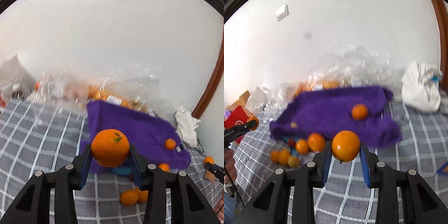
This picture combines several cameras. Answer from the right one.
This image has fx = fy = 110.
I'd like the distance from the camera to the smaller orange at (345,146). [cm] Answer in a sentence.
The smaller orange at (345,146) sits 10.0 cm from the camera.

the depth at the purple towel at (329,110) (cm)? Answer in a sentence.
The purple towel at (329,110) appears at a camera distance of 34.2 cm.

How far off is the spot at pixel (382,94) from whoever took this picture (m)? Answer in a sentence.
The range from the camera to the spot at pixel (382,94) is 0.287 m.

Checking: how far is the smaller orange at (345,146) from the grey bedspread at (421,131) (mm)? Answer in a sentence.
Taking depth into account, the smaller orange at (345,146) and the grey bedspread at (421,131) are 206 mm apart.

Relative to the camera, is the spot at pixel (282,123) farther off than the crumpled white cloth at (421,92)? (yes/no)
yes

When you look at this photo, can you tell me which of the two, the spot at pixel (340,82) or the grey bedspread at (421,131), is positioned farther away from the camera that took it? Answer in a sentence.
Of the spot at pixel (340,82) and the grey bedspread at (421,131), the more remote from the camera is the spot at pixel (340,82).

